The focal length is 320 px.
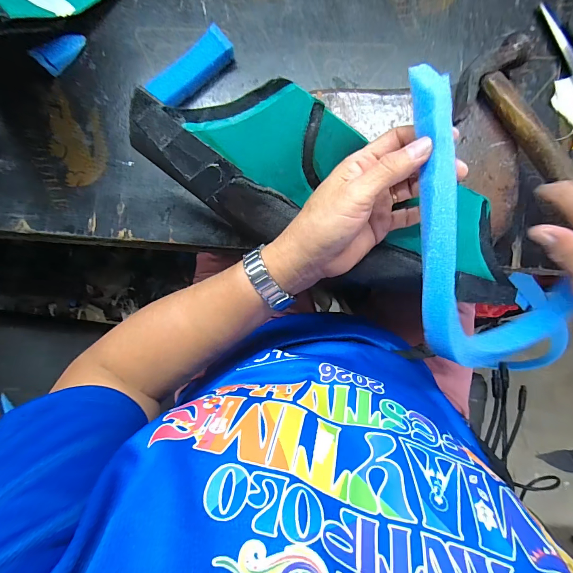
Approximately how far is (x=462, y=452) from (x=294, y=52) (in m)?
0.370

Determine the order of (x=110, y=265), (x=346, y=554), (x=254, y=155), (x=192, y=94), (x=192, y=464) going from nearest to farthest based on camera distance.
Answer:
(x=346, y=554) → (x=192, y=464) → (x=254, y=155) → (x=192, y=94) → (x=110, y=265)

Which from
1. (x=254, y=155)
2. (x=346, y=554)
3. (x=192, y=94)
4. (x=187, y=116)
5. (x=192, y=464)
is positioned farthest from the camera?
(x=192, y=94)

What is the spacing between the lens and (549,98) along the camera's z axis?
317 mm

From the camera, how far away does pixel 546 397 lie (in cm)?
107.7

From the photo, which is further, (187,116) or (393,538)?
(187,116)

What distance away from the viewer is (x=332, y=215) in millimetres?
220

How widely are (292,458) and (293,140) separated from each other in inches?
8.23

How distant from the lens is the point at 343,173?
0.779 feet

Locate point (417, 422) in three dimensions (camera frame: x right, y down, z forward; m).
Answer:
(0.088, 0.091, 0.215)

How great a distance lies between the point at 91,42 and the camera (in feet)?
1.015

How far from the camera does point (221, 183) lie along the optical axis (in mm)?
233

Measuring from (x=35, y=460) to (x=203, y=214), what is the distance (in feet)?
0.743

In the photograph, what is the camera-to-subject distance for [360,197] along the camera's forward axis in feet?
0.705

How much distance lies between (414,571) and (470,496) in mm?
56

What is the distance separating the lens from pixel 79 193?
1.027 ft

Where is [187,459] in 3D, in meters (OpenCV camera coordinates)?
(-0.054, 0.094, 0.175)

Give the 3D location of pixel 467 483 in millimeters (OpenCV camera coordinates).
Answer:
(104, 113, 184)

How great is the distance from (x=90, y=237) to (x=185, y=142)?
0.549 ft

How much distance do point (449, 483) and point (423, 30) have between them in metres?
0.392

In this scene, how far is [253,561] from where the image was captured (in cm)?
14.1

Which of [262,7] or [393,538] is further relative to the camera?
[262,7]

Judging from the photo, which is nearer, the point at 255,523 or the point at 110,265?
the point at 255,523
